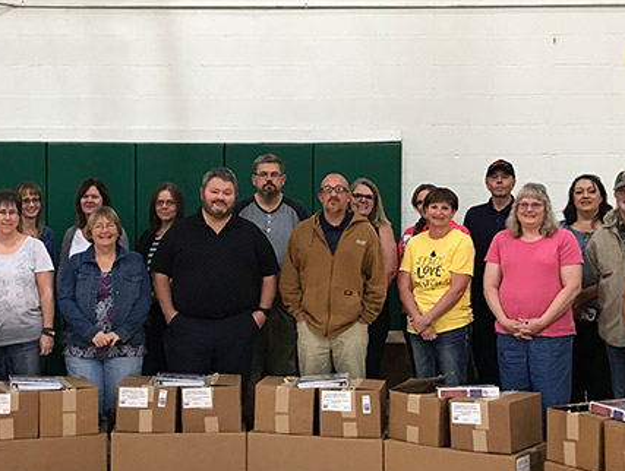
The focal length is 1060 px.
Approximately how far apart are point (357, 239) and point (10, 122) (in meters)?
2.76

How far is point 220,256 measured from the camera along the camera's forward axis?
212 inches

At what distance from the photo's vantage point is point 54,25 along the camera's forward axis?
6.92m

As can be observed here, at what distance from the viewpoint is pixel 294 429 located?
16.7 ft

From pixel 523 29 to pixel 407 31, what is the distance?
29.9 inches

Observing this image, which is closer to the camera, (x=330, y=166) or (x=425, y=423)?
(x=425, y=423)

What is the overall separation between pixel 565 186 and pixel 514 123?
54cm

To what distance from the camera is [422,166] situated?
7099mm

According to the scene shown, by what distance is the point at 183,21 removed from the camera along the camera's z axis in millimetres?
6974

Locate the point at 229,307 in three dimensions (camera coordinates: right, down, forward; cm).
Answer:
(-43, 37, 540)

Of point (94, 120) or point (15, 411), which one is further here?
point (94, 120)

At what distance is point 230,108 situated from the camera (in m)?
7.01

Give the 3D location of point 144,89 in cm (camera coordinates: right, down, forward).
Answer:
(-111, -96, 697)

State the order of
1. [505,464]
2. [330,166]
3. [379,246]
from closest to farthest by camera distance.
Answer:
[505,464]
[379,246]
[330,166]

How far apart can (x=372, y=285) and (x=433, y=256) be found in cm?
36

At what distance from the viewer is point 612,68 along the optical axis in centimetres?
715

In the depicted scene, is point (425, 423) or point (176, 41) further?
point (176, 41)

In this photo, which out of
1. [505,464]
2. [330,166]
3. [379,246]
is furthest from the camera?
[330,166]

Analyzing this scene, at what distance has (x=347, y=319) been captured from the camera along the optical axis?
5.41 metres

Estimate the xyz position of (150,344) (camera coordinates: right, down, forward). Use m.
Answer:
(-0.95, 0.63, 6.12)

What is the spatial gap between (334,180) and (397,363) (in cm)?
143

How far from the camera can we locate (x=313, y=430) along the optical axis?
511 centimetres

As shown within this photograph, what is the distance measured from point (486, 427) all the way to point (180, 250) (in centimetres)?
178
